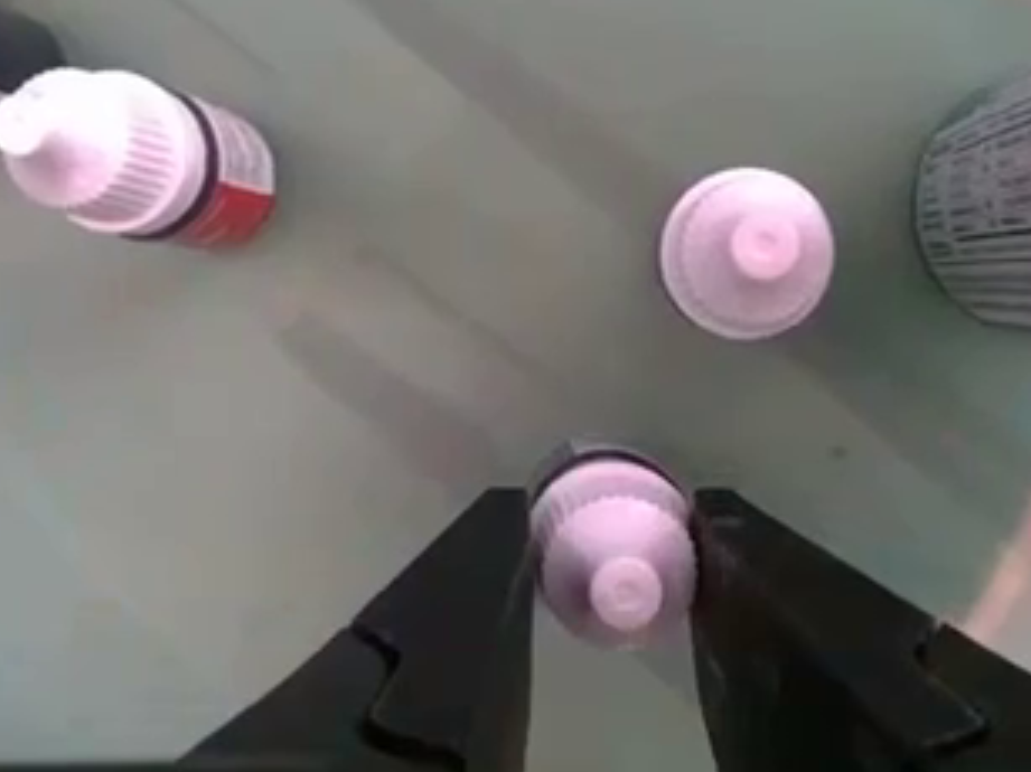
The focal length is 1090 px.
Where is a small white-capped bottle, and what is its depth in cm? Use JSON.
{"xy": [750, 260], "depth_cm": 10.2}
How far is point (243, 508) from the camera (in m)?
0.16
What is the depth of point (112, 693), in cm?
16.0
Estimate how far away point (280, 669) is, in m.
0.16
